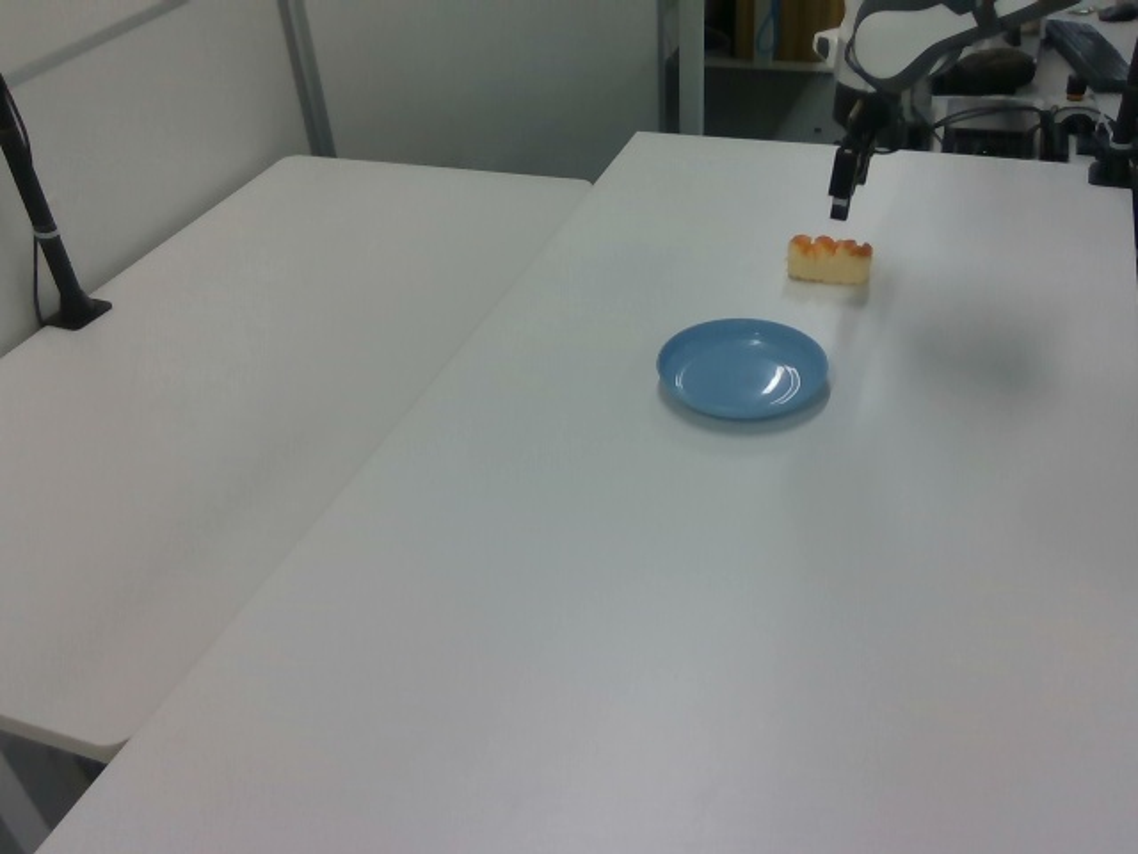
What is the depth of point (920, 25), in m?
1.069
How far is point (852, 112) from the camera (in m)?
1.286
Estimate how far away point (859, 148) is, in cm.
130.7
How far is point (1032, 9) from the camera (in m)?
0.997
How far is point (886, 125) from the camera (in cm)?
129.6
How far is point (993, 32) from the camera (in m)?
1.030
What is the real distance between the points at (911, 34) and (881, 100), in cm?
19.3
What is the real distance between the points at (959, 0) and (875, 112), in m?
0.247
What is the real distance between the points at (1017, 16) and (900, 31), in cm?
11.5
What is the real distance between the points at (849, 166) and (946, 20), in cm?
26.1
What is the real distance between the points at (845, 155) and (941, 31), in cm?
24.3
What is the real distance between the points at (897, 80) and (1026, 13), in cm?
14.7
